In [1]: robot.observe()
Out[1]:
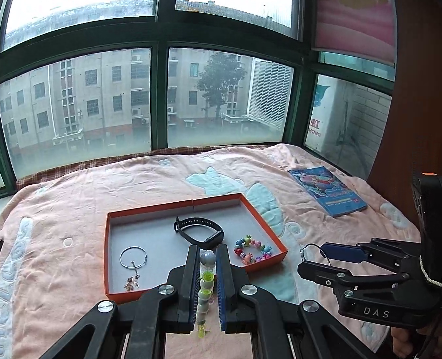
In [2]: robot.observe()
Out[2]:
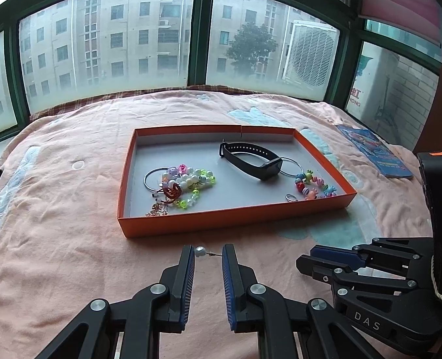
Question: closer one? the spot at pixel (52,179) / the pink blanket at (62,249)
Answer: the pink blanket at (62,249)

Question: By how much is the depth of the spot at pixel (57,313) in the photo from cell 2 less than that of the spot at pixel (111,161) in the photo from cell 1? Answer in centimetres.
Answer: 50 cm

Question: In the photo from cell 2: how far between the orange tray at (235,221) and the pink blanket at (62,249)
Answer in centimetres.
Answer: 19 cm

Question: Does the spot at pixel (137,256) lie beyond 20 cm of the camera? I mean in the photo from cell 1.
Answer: yes

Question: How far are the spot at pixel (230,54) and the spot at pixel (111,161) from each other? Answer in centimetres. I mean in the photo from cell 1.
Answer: 56 cm

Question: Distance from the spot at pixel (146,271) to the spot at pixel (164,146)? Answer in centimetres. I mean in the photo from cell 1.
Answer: 49 cm

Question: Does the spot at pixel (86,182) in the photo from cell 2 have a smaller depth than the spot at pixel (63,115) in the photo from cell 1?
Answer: yes

